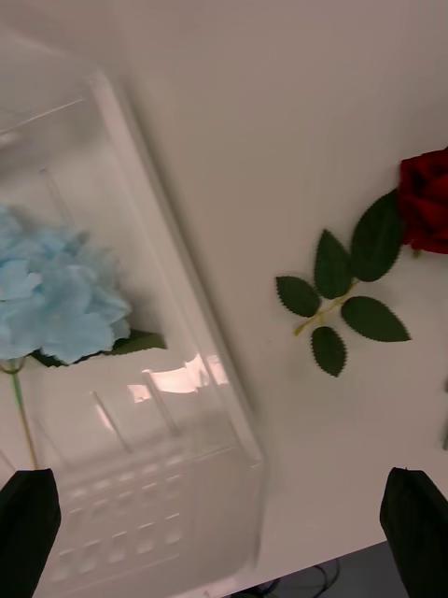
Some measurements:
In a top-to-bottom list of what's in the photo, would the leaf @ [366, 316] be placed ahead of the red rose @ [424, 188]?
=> no
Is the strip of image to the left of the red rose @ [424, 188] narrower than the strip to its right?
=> no
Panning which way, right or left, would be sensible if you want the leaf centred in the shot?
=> right
